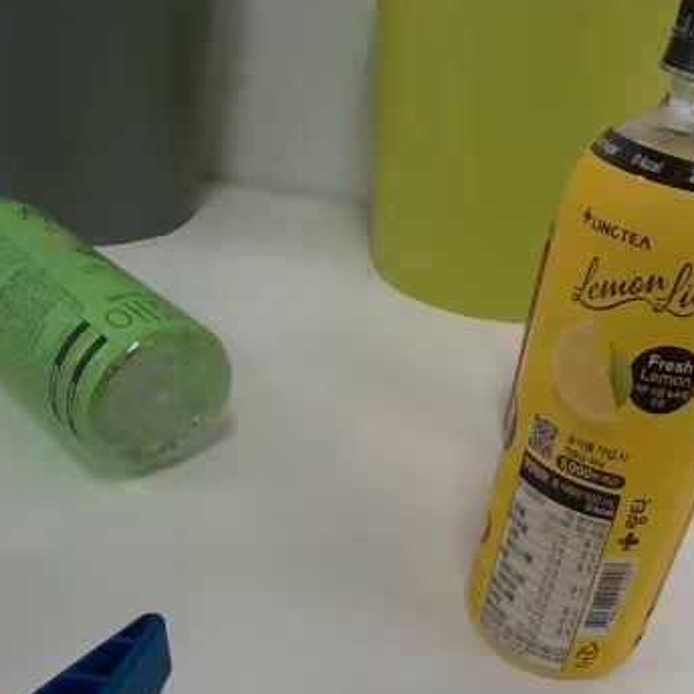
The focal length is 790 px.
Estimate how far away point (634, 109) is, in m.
0.431
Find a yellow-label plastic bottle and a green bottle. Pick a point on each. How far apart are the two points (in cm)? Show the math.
Yellow-label plastic bottle: at (660, 279), depth ≈ 18.6 cm
Green bottle: at (116, 368), depth ≈ 27.8 cm
Offset across the image ≈ 16.9 cm
Depth offset = 27.8 - 18.6 = 9.2 cm
Total distance = sqrt(offset across the image^2 + depth offset^2) = sqrt(16.9^2 + 9.2^2) = 19.2 cm
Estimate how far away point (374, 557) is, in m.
0.296
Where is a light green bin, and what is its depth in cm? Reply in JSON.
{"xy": [499, 37], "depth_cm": 39.6}
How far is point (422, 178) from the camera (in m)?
0.455
